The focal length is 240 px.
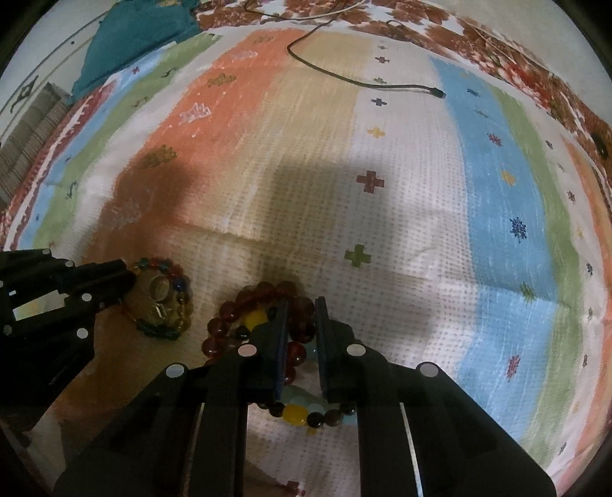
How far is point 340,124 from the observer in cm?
18.3

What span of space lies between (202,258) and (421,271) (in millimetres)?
141

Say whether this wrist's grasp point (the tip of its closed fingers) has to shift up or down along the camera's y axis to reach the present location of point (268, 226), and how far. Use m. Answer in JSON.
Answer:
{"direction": "up", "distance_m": 0.052}

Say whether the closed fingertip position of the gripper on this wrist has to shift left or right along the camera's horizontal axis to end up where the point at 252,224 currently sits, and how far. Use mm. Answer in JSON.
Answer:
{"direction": "left", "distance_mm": 37}

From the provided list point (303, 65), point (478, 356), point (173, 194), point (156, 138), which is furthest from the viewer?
point (303, 65)

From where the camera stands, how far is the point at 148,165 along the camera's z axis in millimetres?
176

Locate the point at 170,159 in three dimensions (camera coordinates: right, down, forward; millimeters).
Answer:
(-123, -83, 177)

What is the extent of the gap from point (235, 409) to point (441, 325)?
12.4 centimetres

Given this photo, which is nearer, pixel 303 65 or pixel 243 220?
pixel 243 220

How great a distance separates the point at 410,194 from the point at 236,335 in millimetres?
150

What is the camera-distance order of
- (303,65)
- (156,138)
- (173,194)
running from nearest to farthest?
(173,194), (156,138), (303,65)

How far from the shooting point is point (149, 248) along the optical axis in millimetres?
148

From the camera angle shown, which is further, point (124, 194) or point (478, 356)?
point (124, 194)

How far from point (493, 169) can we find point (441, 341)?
17.5 cm

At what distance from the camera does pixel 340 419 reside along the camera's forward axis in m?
0.09

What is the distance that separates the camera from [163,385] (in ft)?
0.18

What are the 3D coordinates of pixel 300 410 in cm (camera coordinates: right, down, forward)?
(-0.3, 8.4, 10.2)

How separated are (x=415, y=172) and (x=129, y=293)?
23.6 cm

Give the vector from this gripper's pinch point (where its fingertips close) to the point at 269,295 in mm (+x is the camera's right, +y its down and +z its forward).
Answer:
(-21, -11, 1)

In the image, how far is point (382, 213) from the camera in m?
0.15

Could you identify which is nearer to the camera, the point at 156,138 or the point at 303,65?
the point at 156,138

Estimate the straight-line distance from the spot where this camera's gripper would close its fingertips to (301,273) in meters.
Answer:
0.03

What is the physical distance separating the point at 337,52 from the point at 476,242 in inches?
11.77

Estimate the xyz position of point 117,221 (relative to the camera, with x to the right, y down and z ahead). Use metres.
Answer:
(-0.165, -0.025, 0.156)

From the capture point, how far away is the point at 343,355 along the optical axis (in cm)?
7.6

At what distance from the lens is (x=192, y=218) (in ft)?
0.51

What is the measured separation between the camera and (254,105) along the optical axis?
19.8 cm
